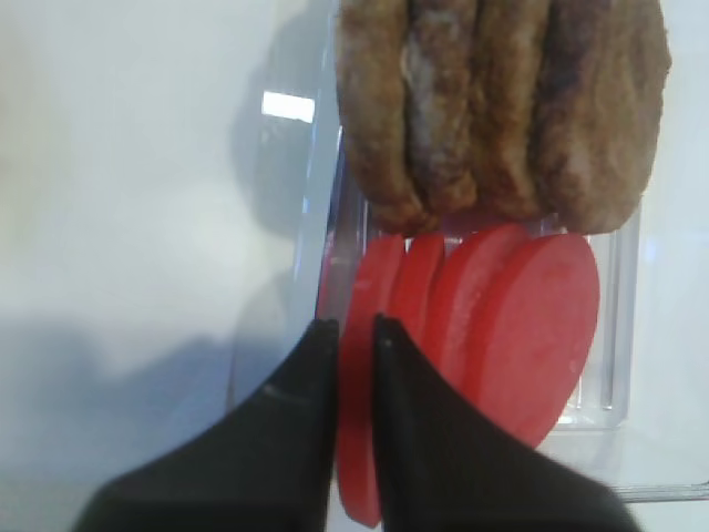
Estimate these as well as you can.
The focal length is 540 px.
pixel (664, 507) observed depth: 237 mm
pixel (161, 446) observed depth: 198 mm
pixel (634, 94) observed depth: 186 mm
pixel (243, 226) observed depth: 199 mm
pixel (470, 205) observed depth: 162 mm
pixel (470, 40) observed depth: 129 mm
